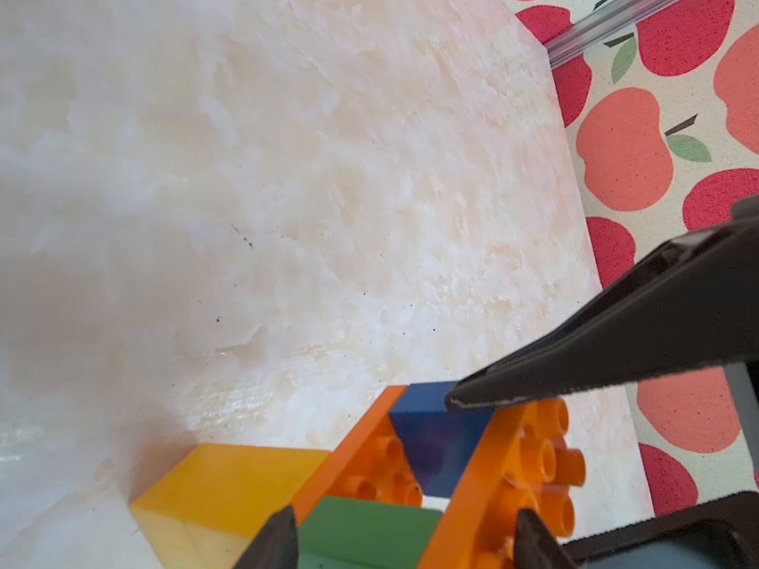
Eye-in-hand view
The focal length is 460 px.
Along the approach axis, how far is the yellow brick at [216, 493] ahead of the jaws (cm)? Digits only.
3.9
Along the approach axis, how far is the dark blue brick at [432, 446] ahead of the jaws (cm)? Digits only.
3.3
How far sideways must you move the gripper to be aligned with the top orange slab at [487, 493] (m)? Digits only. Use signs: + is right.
0.017
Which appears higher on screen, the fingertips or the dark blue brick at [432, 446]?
the dark blue brick at [432, 446]
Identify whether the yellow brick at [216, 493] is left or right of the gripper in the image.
left
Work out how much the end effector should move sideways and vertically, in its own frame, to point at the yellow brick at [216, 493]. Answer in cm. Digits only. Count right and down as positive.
-6.0, 3.9
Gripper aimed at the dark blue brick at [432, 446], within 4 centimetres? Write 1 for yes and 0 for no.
1
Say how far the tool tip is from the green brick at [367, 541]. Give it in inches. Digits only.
0.3
